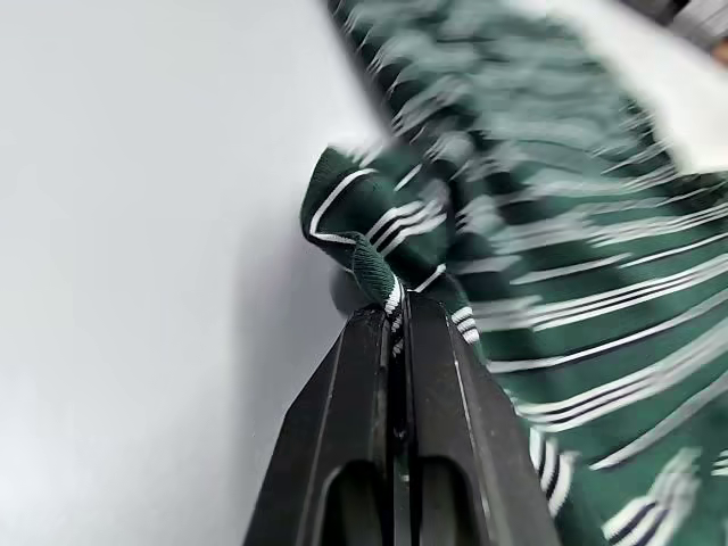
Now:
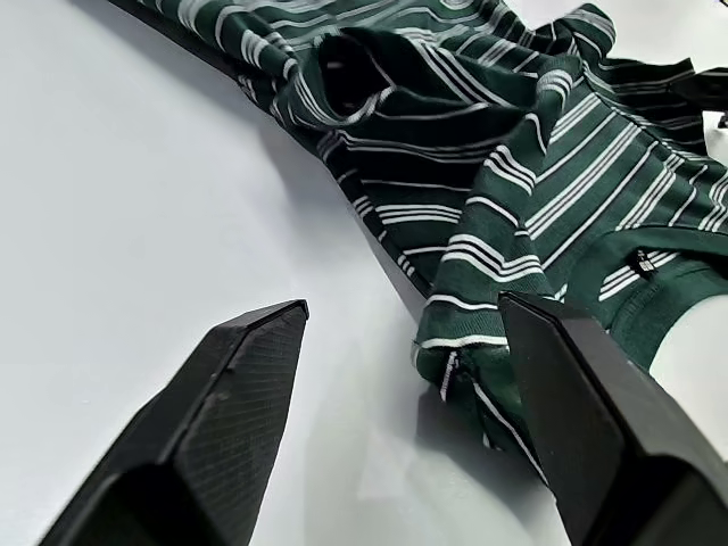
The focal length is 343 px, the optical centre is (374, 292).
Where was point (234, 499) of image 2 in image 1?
on the gripper
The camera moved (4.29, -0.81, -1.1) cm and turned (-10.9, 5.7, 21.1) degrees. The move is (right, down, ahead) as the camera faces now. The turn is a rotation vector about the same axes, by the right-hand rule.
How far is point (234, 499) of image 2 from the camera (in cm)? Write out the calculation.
In image 1: it moves with the camera, so can't triangulate
Estimated depth ≈ 6.2 cm
